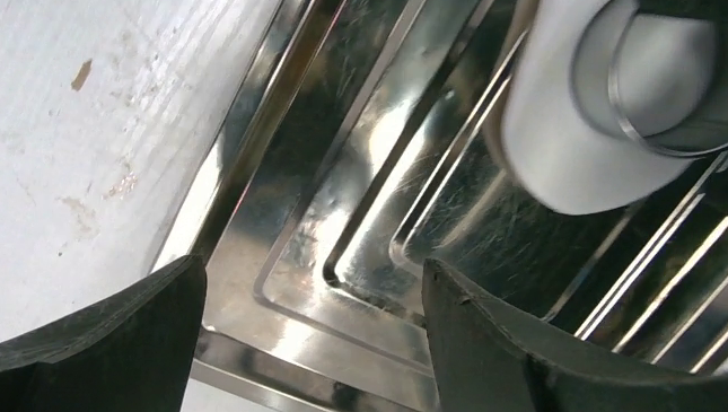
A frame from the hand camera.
What distance is the point at (x=22, y=270) from the camera at? about 19 cm
Along the viewing direction, how far away is the point at (x=403, y=288)? about 22 cm
The point at (x=492, y=394) — depth? about 9 cm
Say the depth of the point at (x=300, y=360). about 23 cm
i need the depth for the point at (x=385, y=149) about 20 cm
Guess how far the point at (x=441, y=368) is from the lens. about 12 cm
Work out how far the point at (x=269, y=167) is from the point at (x=403, y=288). about 8 cm
Compute the depth of the point at (x=269, y=167) in camera coordinates. about 19 cm
